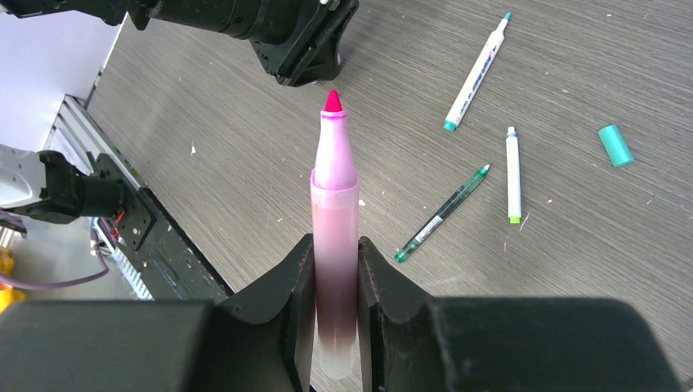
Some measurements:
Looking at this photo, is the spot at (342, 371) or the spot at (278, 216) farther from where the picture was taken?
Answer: spot at (278, 216)
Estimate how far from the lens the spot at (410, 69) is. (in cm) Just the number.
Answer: 35.3
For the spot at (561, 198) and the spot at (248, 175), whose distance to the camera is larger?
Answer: spot at (248, 175)
